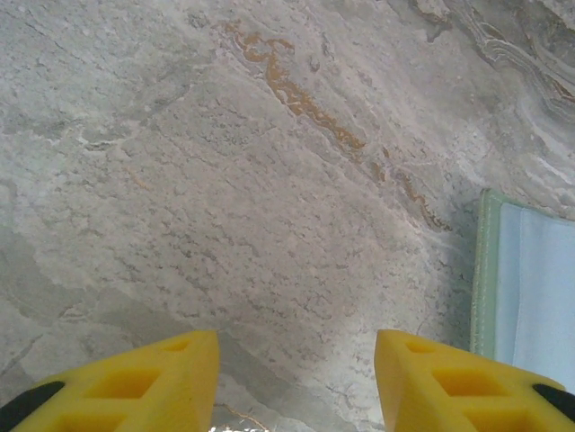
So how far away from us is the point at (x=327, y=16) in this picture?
approximately 0.149 metres

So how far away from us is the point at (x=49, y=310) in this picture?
approximately 0.107 metres

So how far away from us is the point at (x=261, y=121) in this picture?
approximately 0.135 metres

